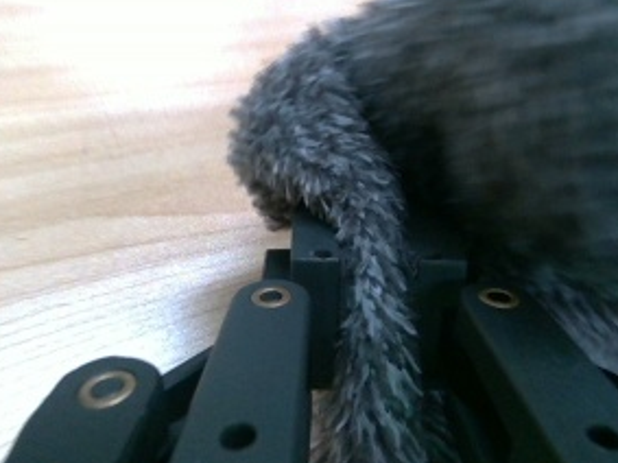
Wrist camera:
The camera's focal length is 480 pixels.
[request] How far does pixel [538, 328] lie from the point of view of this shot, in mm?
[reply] 68mm.
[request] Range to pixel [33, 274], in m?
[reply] 0.141m.
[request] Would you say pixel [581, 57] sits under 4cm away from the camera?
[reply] Nope.
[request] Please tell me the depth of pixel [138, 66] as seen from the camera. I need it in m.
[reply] 0.189m.
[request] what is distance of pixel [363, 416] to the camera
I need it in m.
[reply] 0.077m.
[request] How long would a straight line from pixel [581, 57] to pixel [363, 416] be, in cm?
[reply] 6.4cm.
